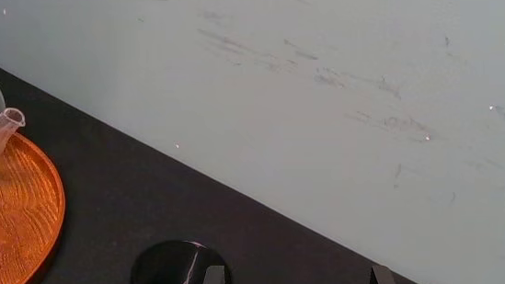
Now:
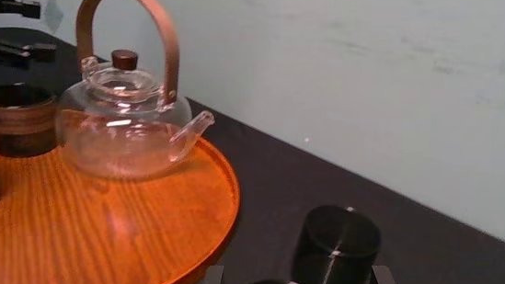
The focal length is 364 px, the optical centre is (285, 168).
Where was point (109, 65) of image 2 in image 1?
out of view
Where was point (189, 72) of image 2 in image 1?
[31, 50]
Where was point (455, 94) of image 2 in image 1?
[335, 108]
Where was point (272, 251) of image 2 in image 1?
out of view
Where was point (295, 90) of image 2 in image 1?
[163, 87]
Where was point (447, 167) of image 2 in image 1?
[325, 185]
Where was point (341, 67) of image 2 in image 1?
[215, 65]
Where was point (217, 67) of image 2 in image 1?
[67, 49]
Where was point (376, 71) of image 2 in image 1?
[254, 74]
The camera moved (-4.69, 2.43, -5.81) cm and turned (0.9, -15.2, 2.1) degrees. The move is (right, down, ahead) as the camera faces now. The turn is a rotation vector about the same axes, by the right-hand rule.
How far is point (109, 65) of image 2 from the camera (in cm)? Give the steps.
Same point in image 1: out of view, so can't triangulate
Estimated depth ≈ 38.4 cm
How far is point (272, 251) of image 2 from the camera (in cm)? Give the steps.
Same point in image 1: out of view, so can't triangulate
Estimated depth ≈ 34.6 cm
